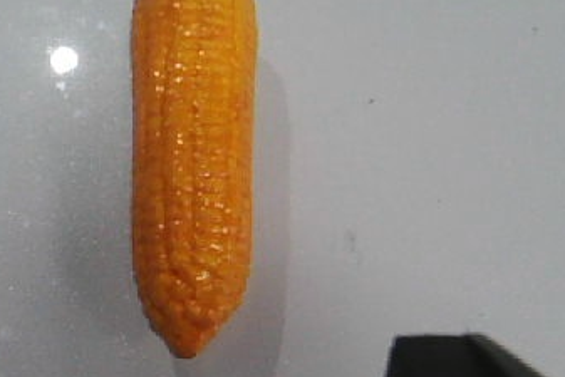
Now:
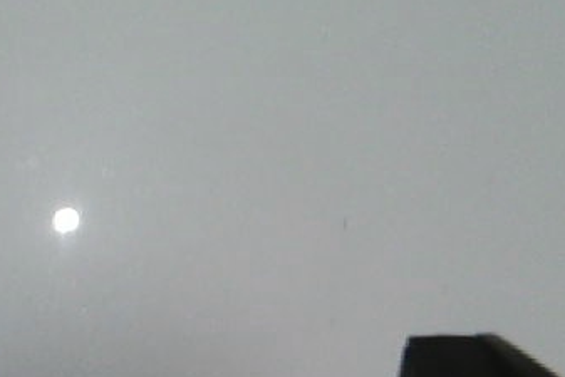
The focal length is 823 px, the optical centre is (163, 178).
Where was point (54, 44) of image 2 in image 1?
out of view
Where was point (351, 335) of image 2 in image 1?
[399, 113]
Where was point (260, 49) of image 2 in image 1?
out of view
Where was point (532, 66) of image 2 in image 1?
out of view
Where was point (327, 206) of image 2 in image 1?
out of view
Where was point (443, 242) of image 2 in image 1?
out of view
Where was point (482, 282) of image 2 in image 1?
out of view
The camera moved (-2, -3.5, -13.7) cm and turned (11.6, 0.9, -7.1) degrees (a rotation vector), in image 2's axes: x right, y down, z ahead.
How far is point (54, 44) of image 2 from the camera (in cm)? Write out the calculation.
Match in image 1: out of view, so can't triangulate
Estimated depth ≈ 56.0 cm
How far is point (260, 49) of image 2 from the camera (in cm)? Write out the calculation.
Match in image 1: out of view, so can't triangulate
Estimated depth ≈ 55.1 cm
